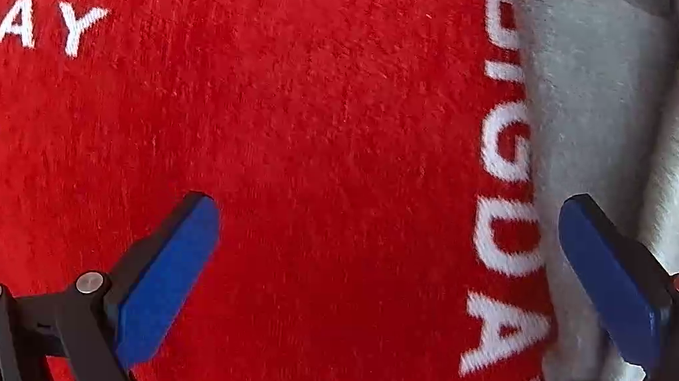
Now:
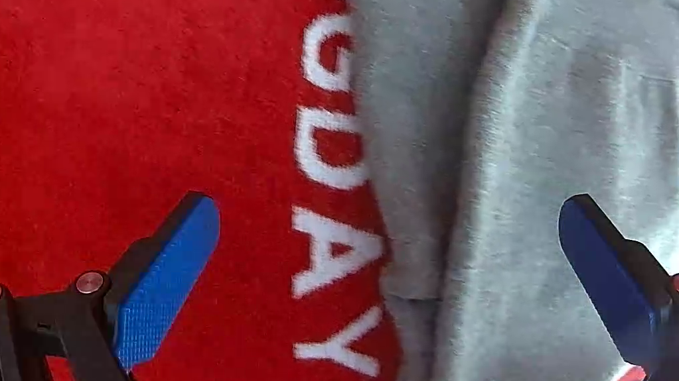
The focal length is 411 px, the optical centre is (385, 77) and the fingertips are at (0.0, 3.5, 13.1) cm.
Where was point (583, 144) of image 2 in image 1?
out of view
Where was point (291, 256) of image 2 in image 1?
[460, 337]
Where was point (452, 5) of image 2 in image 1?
[625, 87]
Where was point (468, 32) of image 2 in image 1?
[640, 115]
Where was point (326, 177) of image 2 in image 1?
[502, 265]
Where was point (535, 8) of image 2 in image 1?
out of view
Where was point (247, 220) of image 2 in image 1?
[421, 305]
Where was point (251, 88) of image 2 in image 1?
[429, 180]
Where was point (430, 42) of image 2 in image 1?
[605, 127]
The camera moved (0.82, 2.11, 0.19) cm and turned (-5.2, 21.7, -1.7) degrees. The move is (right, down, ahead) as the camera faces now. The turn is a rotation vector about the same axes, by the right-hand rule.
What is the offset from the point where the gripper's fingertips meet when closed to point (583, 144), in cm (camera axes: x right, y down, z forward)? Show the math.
Same point in image 1: out of view, so can't triangulate
Depth ≈ 18.3 cm
Right of the camera ≈ 9.7 cm
Down from the camera ≈ 3.3 cm
Offset = (right, down, depth) - fingertips = (9.7, 3.3, 18.3) - (0.0, 3.5, 13.1) = (9.7, -0.2, 5.2) cm
If I closed now, would that point be between the fingertips? no
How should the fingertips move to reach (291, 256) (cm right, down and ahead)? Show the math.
Same point in image 1: (460, 337)
Lens distortion: too large to triangulate
Depth ≈ 14.0 cm
Right of the camera ≈ -3.5 cm
Down from the camera ≈ 6.7 cm
Offset = (right, down, depth) - fingertips = (-3.5, 6.7, 14.0) - (0.0, 3.5, 13.1) = (-3.5, 3.2, 0.9) cm
If I closed now, would that point be between the fingertips? no
